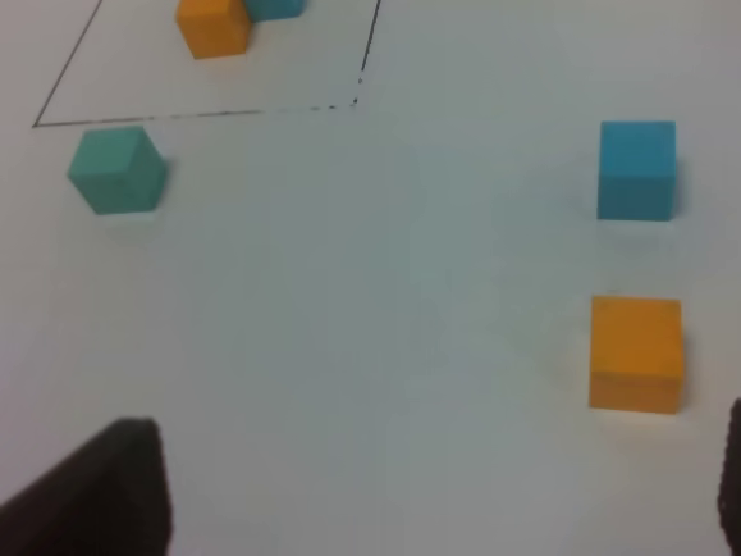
Input: If the robot grabbed at the view's centre and missed the blue cube located at [636, 171], which way should the next attempt move, right or left?
Output: Right.
Input: Is this statement true or false: the teal cube located at [117, 171] is not to the right of the orange cube located at [636, 354]?
Output: True.
Input: Suppose a check flags an error unless the teal cube located at [117, 171] sits left of the gripper from the camera's view. Would the check pass?
Output: Yes.
